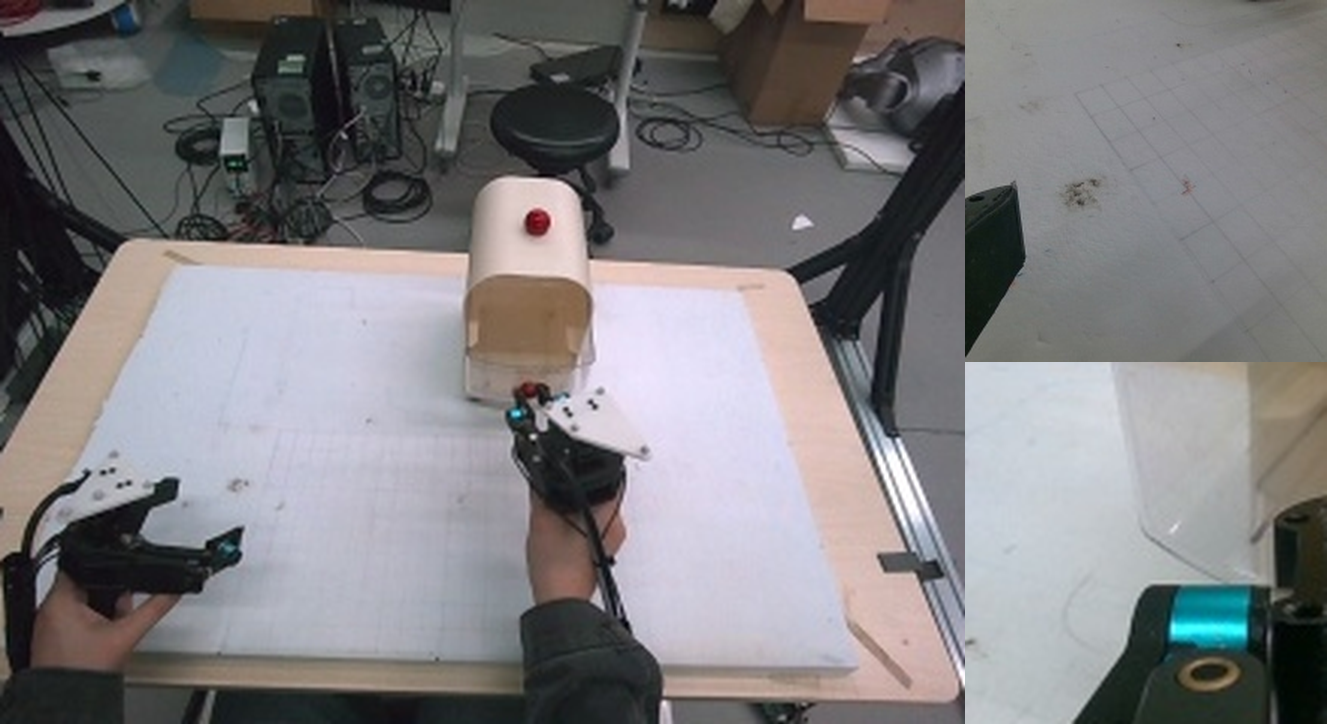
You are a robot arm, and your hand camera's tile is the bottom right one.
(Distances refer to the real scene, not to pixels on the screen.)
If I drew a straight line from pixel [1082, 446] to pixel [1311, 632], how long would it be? ~341 millimetres
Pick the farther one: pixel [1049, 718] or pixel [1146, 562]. Pixel [1146, 562]
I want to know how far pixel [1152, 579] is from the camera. ~306 millimetres
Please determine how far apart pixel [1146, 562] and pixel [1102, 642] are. ~48 millimetres
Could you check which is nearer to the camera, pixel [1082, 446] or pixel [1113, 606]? Pixel [1113, 606]
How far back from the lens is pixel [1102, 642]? ~280 millimetres
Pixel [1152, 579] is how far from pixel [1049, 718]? ~75 millimetres
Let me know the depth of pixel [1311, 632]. ~73 millimetres
